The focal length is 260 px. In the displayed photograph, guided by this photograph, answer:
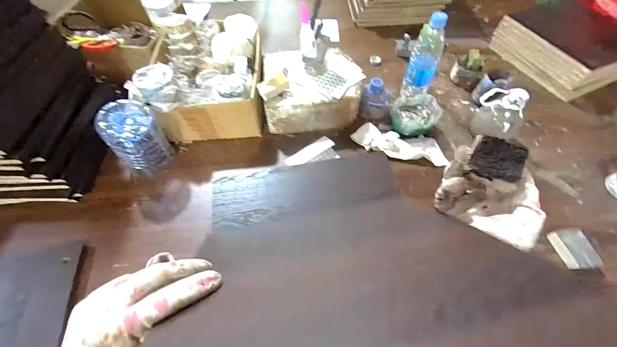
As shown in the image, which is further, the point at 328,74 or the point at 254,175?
the point at 328,74

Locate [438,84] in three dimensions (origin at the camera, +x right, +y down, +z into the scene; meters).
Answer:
(0.373, -0.256, 0.754)

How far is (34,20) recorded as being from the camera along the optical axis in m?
0.474

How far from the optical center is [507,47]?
0.804m

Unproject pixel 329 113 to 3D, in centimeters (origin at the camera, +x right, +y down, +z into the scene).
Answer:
(4.9, -14.2, 62.4)

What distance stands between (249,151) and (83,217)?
0.370m

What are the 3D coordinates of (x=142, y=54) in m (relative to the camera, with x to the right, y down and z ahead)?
(-0.409, -0.293, 0.647)

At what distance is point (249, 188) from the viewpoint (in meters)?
0.404

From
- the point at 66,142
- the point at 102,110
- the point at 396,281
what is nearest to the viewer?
the point at 396,281

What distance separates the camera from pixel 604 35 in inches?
29.87

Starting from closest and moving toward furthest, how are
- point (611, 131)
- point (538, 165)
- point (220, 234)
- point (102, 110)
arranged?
1. point (220, 234)
2. point (102, 110)
3. point (538, 165)
4. point (611, 131)

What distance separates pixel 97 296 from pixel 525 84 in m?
1.083

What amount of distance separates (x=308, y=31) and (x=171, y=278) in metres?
0.530

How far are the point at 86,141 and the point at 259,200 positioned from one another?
49.0 cm

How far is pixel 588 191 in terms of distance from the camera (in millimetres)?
597

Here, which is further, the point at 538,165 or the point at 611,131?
the point at 611,131

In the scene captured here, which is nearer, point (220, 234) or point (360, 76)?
point (220, 234)

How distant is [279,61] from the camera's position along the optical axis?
2.153 ft

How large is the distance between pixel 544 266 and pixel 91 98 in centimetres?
82.1

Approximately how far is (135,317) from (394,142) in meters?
0.589

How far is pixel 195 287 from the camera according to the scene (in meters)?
0.206

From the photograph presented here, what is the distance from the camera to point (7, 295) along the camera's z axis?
0.450 meters

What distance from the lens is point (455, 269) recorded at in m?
0.196
